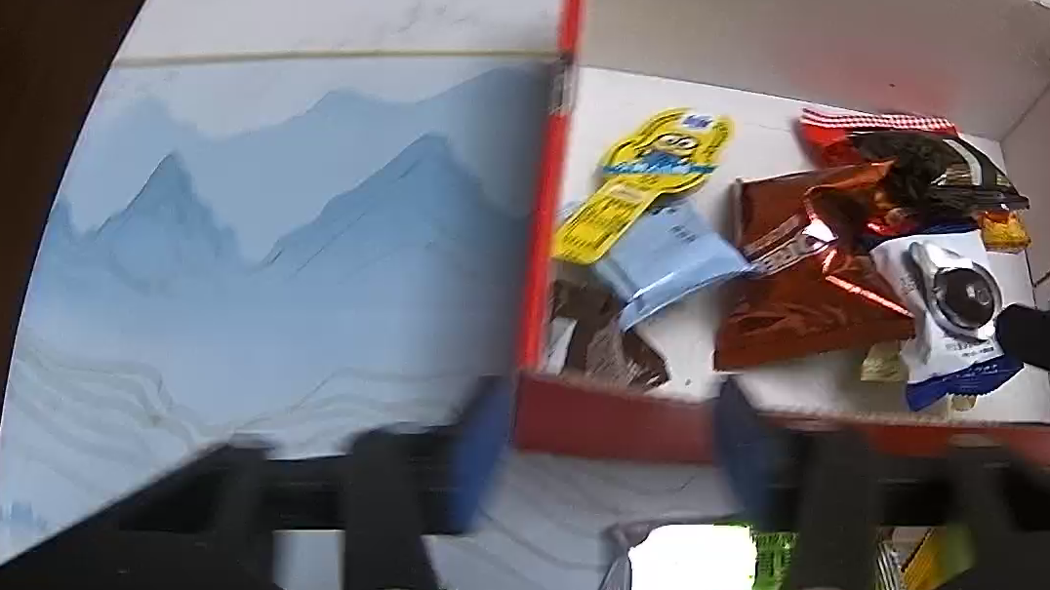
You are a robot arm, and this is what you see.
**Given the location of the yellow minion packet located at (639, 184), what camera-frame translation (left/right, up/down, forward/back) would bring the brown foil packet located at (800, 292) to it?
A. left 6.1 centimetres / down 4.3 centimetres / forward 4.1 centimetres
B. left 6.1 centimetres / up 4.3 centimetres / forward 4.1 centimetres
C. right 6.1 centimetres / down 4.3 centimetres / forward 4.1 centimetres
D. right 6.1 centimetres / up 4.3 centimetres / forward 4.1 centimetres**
B

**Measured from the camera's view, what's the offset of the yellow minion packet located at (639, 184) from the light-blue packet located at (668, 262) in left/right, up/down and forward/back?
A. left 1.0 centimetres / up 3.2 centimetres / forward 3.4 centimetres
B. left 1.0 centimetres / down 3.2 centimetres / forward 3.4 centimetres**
A

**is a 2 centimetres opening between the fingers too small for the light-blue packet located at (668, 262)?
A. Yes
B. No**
A

